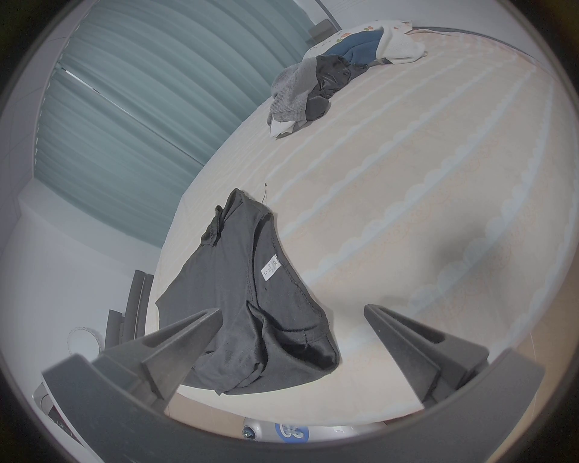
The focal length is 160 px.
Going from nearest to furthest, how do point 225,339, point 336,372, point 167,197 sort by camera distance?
1. point 336,372
2. point 225,339
3. point 167,197

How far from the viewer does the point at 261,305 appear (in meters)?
0.19

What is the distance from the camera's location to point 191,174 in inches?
57.15

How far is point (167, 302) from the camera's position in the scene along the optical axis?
42.1 cm

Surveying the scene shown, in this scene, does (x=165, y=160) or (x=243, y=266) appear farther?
(x=165, y=160)

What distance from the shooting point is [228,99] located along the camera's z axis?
104.9 cm

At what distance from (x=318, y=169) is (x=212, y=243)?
27.5 cm

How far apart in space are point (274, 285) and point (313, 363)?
0.10 m

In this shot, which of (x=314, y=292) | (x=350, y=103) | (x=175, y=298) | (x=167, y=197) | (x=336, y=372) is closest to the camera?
(x=336, y=372)

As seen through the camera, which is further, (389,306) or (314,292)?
(314,292)

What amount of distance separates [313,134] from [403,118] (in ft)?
0.57

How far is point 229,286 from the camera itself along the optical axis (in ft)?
0.80

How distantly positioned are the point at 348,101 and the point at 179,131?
1559 millimetres

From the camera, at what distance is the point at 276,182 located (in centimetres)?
28.7

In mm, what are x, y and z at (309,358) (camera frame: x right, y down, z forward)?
(19, 119, 121)

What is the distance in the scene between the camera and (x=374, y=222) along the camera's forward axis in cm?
14.4

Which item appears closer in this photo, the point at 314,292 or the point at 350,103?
the point at 314,292

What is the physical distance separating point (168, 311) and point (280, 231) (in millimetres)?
485

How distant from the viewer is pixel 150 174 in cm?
128.1

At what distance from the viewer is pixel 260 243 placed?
238mm

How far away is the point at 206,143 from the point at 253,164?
1295 mm

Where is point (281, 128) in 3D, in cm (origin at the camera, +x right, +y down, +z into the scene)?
(-1.8, -25.1, 34.0)

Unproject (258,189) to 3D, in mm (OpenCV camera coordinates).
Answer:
(-64, -88, 320)
